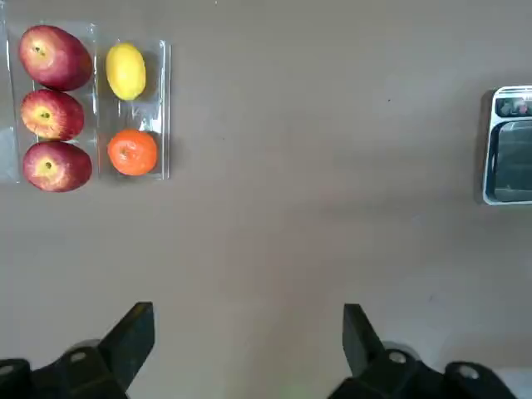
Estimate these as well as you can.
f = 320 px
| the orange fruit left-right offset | Left by 20.6 cm. |
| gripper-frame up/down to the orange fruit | Up by 9.0 cm. |
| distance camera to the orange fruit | 49.4 cm. |
